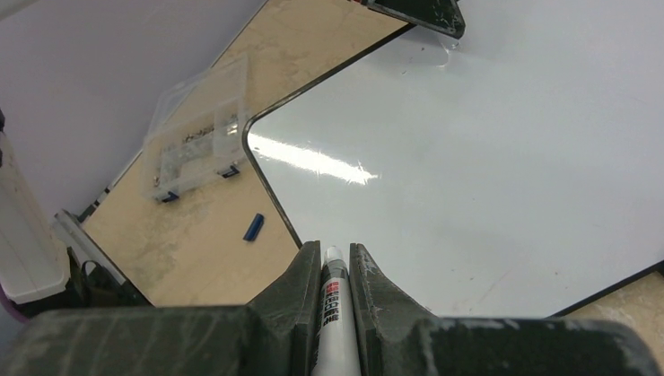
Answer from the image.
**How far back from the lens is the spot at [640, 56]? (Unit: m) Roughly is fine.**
0.32 m

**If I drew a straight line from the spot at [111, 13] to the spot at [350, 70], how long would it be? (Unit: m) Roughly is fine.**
0.55 m

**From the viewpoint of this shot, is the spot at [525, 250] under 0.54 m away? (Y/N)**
Y

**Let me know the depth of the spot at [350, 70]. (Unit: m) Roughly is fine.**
0.36 m

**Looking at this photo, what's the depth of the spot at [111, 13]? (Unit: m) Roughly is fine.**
0.68 m

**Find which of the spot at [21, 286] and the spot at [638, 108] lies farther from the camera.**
the spot at [21, 286]

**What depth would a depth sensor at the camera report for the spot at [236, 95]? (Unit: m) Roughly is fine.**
0.68 m

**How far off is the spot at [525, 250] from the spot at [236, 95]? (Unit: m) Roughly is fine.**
0.52 m

